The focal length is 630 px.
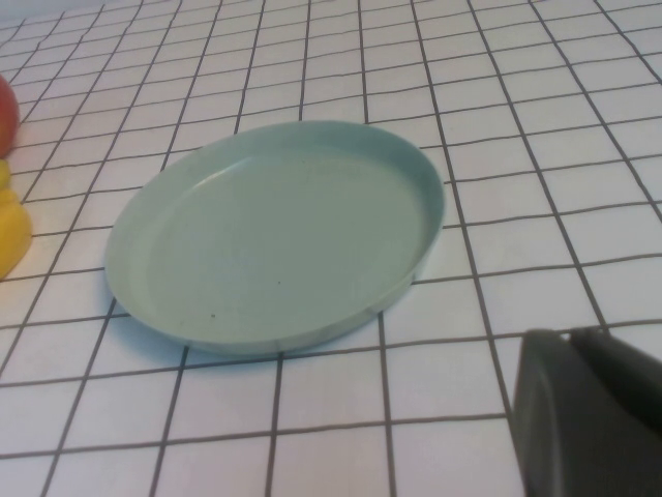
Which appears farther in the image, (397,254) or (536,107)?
(536,107)

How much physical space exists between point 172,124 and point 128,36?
0.799 feet

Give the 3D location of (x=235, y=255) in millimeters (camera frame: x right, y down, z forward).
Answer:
(-56, -4, 375)

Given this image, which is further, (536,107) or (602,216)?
(536,107)

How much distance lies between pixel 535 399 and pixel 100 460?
9.69 inches

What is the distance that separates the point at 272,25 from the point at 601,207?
43.3 centimetres

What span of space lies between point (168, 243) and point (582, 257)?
0.791ft

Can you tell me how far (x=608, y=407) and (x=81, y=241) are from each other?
1.298ft

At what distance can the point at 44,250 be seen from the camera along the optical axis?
1.383 feet

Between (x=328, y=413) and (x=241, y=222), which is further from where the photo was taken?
(x=241, y=222)

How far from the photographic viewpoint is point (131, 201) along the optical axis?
0.399 m

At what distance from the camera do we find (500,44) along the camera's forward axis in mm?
548

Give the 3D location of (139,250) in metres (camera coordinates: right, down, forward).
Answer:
(-0.115, -0.007, 0.382)

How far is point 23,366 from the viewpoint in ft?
1.122

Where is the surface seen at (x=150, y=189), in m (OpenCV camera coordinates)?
(-0.116, -0.047, 0.410)

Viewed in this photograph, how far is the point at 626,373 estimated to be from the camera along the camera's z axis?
9.4 cm

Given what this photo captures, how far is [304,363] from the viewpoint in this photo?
31.0cm

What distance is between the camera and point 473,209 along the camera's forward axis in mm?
382

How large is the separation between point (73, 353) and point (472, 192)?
0.252 metres

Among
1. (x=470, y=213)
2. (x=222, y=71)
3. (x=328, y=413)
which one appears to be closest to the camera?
(x=328, y=413)

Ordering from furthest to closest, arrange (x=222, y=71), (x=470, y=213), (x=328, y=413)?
(x=222, y=71) → (x=470, y=213) → (x=328, y=413)

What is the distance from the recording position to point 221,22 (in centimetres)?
70.1

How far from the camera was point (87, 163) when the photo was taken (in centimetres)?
50.6
